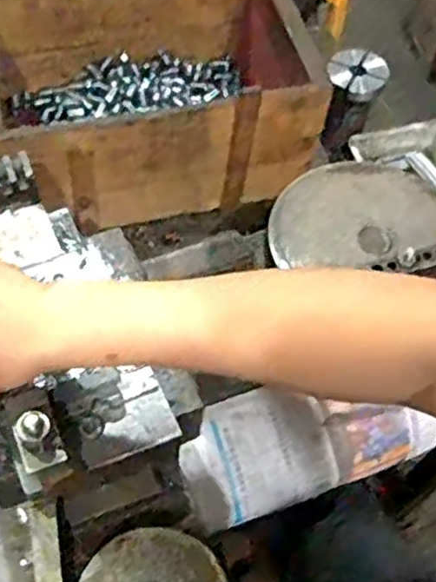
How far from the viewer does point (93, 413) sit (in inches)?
18.15

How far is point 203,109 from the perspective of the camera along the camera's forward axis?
2.365ft

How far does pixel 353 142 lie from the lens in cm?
86.9

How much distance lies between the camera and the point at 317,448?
658mm

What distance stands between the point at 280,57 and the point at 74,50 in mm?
269

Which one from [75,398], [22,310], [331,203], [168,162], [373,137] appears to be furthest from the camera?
[373,137]

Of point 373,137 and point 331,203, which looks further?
point 373,137

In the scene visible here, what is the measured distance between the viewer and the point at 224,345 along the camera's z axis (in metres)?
0.369

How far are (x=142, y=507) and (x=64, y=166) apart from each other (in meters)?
0.380

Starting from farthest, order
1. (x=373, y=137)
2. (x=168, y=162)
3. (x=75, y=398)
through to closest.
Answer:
(x=373, y=137) > (x=168, y=162) > (x=75, y=398)

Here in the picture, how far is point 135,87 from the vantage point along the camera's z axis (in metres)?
0.875

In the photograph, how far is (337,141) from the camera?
901 millimetres

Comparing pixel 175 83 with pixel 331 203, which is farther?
pixel 175 83

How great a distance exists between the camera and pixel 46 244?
0.600m

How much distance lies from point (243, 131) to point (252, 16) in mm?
252

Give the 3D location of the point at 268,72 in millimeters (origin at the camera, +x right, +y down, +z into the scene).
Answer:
(64, -284, 954)

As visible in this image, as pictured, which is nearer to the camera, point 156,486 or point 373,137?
point 156,486

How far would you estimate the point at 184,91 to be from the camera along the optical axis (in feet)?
2.953

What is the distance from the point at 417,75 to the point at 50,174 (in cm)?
207.6

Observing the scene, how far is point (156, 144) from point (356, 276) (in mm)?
412

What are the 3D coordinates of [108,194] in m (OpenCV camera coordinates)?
(-0.121, -0.105, 0.758)

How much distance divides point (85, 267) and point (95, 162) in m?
0.215

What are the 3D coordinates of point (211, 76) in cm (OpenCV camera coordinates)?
(-1.1, -27.6, 93.3)
